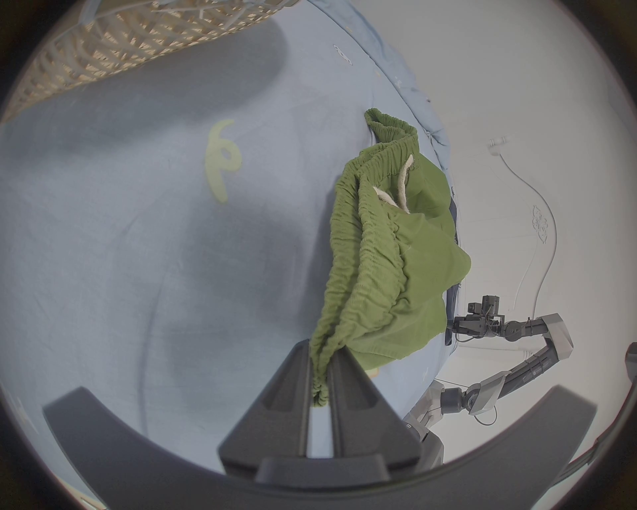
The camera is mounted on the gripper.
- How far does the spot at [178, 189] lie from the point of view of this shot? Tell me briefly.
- That's 6.4cm.
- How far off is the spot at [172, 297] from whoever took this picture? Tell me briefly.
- 6.1cm or so.
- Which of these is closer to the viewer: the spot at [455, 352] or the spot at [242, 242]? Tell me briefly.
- The nearer one is the spot at [242, 242].
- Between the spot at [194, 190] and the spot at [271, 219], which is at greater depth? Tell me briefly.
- The spot at [271, 219] is further away.
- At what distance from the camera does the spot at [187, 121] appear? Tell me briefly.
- 6.4cm, roughly.
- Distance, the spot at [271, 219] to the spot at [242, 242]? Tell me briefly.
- roughly 2.3cm
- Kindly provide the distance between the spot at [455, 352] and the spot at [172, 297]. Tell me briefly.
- Just about 110.7cm.
